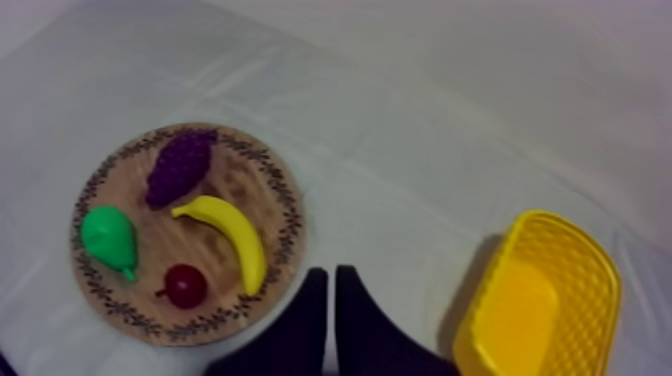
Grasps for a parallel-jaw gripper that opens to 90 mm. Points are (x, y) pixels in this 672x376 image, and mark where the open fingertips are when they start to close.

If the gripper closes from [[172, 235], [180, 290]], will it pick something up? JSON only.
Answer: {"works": false, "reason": "finger_hits_object"}

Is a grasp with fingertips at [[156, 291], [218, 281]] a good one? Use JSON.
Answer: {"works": true}

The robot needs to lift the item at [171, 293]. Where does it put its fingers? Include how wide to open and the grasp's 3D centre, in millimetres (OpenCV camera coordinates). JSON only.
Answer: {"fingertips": [[164, 308], [212, 274]], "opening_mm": 69, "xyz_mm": [-176, 113, 396]}

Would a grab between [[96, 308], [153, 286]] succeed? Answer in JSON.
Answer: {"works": false, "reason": "misses"}

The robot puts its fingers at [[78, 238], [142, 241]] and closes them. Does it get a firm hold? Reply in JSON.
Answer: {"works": true}

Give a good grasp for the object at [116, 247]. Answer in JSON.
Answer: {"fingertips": [[87, 263], [137, 216]]}

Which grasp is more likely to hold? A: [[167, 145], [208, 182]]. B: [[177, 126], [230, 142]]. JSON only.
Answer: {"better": "A", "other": "slips"}

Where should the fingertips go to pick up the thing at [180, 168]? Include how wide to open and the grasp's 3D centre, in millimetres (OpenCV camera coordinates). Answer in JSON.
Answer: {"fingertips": [[153, 159], [205, 186]], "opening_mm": 89, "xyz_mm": [-216, -22, 465]}

